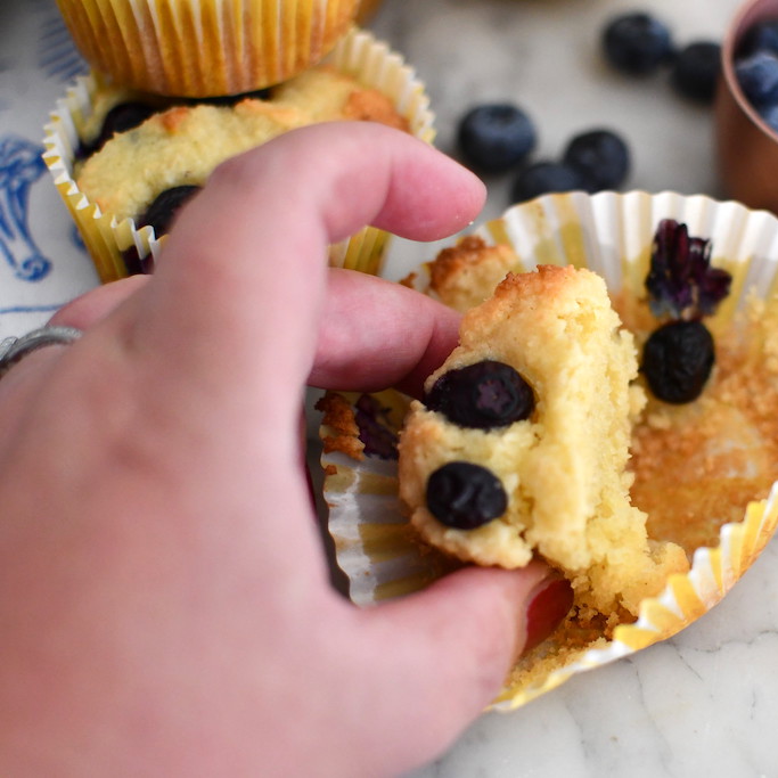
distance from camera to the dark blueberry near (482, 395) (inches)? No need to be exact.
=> Roughly 8 in.
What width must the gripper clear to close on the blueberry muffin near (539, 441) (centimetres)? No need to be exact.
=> Roughly 3 cm.
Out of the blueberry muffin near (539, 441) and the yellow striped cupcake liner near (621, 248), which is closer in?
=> The blueberry muffin.
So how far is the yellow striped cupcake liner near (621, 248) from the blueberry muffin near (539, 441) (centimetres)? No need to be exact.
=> Roughly 6 cm.
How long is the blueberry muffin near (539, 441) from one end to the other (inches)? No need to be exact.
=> Roughly 2 in.
